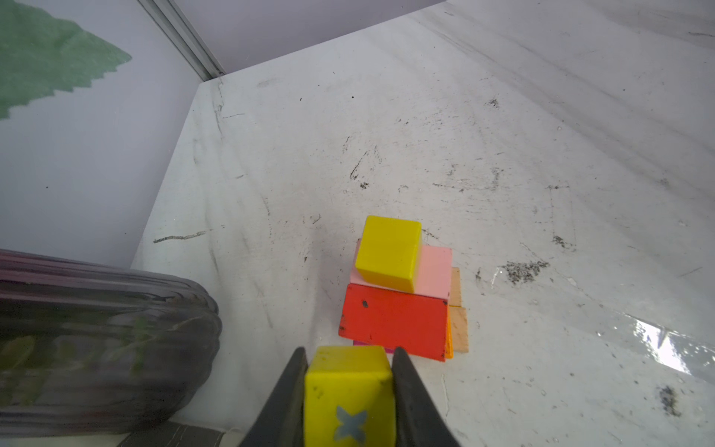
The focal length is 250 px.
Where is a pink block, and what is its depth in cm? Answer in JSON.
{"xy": [433, 284], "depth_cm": 14.5}
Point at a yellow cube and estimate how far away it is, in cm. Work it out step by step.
Pixel: (348, 410)
Edge pixels: (304, 396), (394, 396)
Span in the image = 394 - 304 = 90 px
Actual span ≈ 2.6 cm
Distance from the camera = focal length * actual span / span in the image = 250 * 2.6 / 90 = 7.2 cm
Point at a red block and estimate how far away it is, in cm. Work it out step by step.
Pixel: (391, 319)
Edge pixels: (342, 311), (446, 331)
Span in the image = sqrt((446 - 342)^2 + (331 - 311)^2) = 106 px
Actual span ≈ 5.8 cm
Distance from the camera = focal length * actual span / span in the image = 250 * 5.8 / 106 = 13.7 cm
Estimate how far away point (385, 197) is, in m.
0.23
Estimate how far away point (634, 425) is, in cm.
13.1
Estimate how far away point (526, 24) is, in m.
0.28
